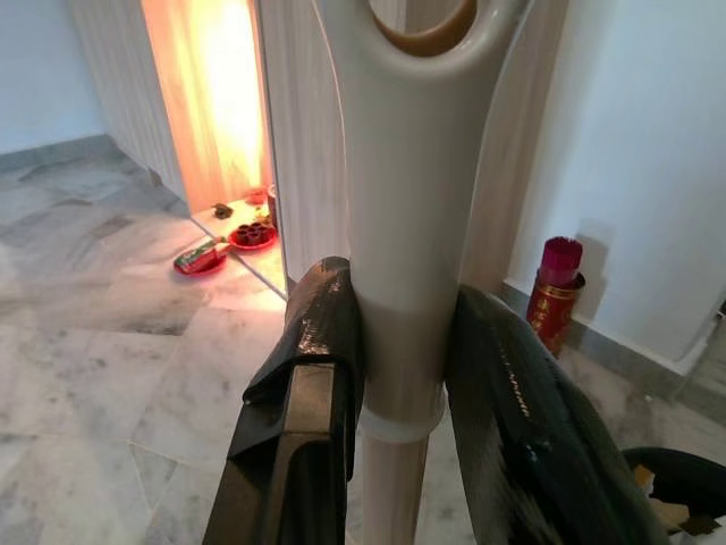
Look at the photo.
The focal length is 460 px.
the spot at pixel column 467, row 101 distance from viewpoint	6.2 centimetres.
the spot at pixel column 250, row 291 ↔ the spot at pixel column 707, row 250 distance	109.3 centimetres.
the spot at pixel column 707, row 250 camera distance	87.1 centimetres.
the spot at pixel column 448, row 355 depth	9.3 centimetres.
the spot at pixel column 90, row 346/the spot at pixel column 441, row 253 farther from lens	The spot at pixel column 90, row 346.
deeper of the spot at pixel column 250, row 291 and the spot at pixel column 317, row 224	The spot at pixel column 250, row 291.
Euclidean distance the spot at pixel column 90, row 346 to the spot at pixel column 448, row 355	129.3 centimetres.
